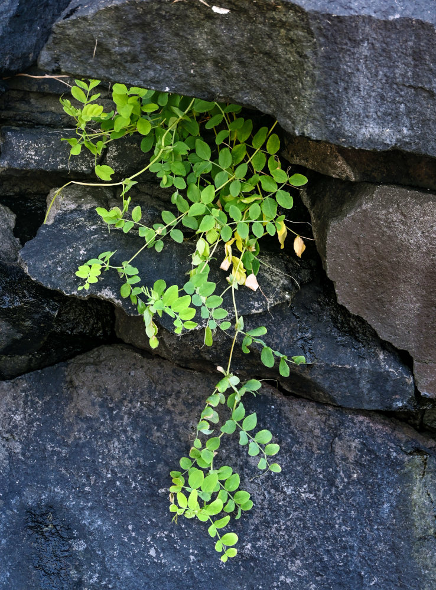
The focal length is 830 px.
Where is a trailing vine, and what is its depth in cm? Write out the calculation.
Pixel: (223, 228)
Endpoints: (170, 94), (234, 554)
Size in pixels = sqrt((234 - 170)^2 + (554 - 94)^2) = 464 px
True size ≈ 50.0 cm
Depth = focal length * true size / size in pixels = 830 * 50.0 / 464 = 89.4 cm
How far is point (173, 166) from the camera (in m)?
0.886
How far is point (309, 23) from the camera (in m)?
0.763
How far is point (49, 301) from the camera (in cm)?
99.1
